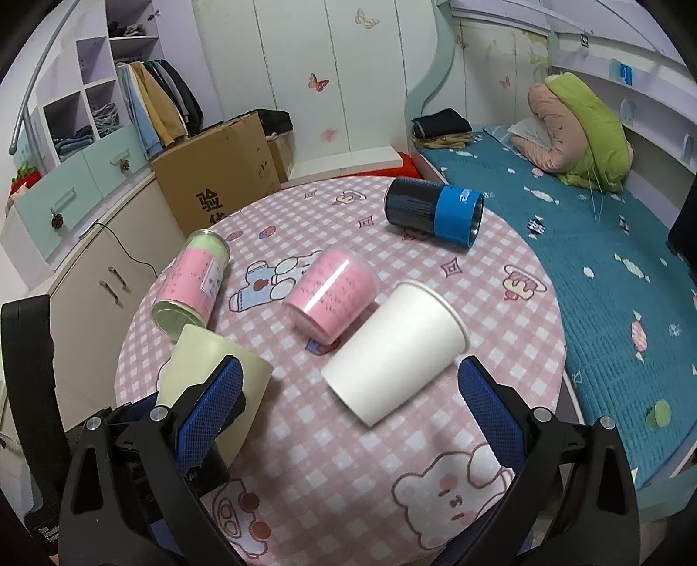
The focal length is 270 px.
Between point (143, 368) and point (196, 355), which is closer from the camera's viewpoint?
point (196, 355)

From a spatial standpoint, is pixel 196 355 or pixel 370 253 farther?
pixel 370 253

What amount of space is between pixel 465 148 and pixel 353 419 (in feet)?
4.978

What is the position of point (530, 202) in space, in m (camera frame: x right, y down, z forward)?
(0.703, -0.312, 0.827)

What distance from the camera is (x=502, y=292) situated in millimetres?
239

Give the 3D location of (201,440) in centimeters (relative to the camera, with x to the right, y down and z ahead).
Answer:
(-5.0, 5.4, 7.1)

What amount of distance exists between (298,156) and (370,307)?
159.3cm

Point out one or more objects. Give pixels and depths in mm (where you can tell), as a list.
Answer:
- white paper cup (397, 357): 160 mm
- cardboard box (218, 183): 945 mm
- bed (588, 227)
- tall pink-and-green can (192, 283): 250 mm
- short pink cup (331, 296): 211 mm
- black-and-blue cup (436, 213): 275 mm

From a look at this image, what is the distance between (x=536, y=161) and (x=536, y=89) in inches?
17.38

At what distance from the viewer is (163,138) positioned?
35.32 inches

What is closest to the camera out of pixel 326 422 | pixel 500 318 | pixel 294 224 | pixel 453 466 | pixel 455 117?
pixel 453 466

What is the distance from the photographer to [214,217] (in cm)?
105.6

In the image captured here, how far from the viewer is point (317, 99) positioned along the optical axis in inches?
52.19

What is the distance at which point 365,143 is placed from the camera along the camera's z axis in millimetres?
1543

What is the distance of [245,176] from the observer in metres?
0.947

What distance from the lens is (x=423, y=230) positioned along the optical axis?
30.3 centimetres

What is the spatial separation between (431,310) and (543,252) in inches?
28.20

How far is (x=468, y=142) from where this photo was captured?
4.206ft
